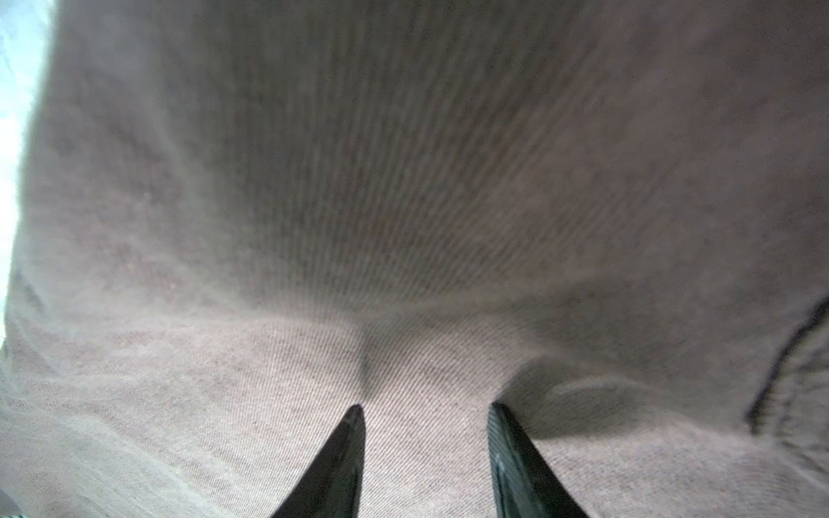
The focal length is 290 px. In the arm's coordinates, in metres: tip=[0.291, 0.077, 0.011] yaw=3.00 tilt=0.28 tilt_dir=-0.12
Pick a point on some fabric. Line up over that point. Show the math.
Fabric: at (280, 178)
Going straight down, the gripper lands at: (425, 403)
Offset right in the image ≈ -0.038 m
Offset up in the image ≈ 0.070 m
Image right, in the arm's axes = (cos(yaw), sin(yaw)) = (cos(3.00), sin(3.00)) = (-0.990, 0.141)
Image up, in the arm's axes = (-sin(yaw), cos(yaw)) = (-0.141, -0.990)
Move = offset right × image right + offset up × image up = -0.038 × (-0.990, 0.141) + 0.070 × (-0.141, -0.990) = (0.028, -0.075) m
Target = tip + move = (0.291, 0.077) + (0.028, -0.075) = (0.319, 0.002) m
Length of the move = √(0.028² + (-0.075)²) = 0.080 m
Lined up before the move (within 0.02 m)? 0.080 ≥ 0.02, so no
